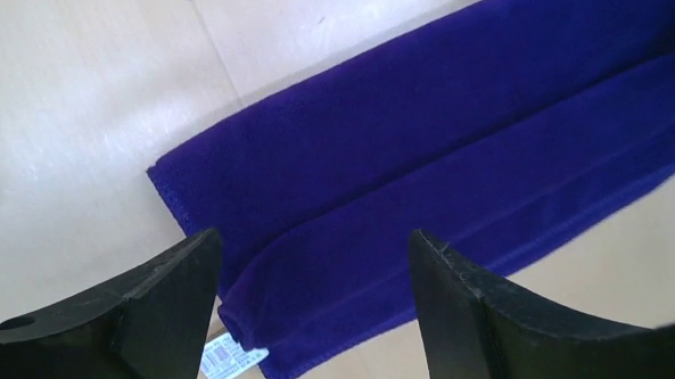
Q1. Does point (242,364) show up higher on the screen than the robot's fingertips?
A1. No.

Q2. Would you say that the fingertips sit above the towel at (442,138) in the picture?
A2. No.

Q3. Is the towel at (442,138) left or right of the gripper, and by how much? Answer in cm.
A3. Probably 6.2 cm to the right.

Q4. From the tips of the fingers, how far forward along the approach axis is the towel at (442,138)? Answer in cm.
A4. The towel at (442,138): 8.0 cm.

